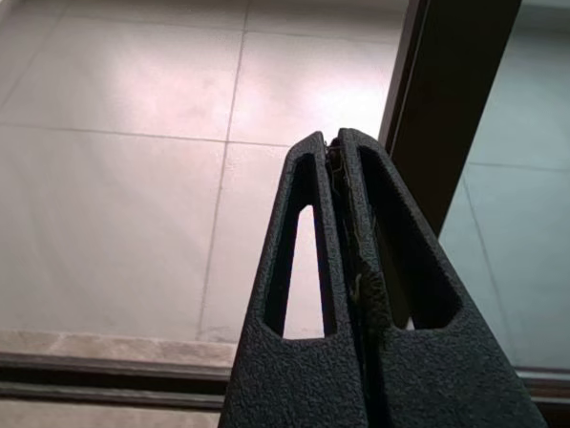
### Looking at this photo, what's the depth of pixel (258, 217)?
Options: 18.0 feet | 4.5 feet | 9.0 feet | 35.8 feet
4.5 feet

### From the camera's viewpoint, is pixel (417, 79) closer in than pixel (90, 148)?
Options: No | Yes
Yes

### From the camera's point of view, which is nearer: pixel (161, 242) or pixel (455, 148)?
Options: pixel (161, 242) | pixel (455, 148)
pixel (455, 148)

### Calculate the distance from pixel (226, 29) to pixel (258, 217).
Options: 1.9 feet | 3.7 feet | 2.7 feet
2.7 feet

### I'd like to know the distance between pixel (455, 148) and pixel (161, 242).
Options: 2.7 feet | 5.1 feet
2.7 feet

